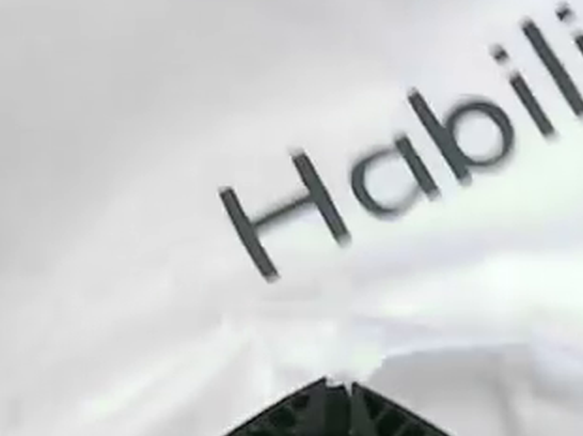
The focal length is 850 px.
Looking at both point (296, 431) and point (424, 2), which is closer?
point (296, 431)

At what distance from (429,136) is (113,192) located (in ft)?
0.20

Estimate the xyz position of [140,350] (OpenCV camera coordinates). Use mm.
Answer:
(-29, 25, 167)

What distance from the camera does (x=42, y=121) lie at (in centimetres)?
17.4

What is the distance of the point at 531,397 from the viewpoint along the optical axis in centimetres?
15.8

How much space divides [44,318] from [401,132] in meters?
0.08

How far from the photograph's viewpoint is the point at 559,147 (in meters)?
0.16

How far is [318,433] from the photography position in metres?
0.12

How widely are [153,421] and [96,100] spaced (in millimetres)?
62

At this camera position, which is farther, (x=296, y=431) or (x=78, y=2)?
(x=78, y=2)

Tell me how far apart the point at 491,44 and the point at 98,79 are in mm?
75

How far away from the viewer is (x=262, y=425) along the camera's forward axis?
11.8 centimetres

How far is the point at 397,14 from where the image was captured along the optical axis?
163mm

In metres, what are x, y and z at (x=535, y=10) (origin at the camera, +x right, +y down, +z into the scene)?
(0.045, -0.039, 0.159)

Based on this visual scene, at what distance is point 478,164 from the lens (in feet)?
0.52

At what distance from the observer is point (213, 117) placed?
165 millimetres

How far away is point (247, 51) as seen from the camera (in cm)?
16.6

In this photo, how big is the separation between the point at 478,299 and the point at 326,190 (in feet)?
0.12

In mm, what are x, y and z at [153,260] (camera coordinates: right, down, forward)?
(-26, 8, 166)
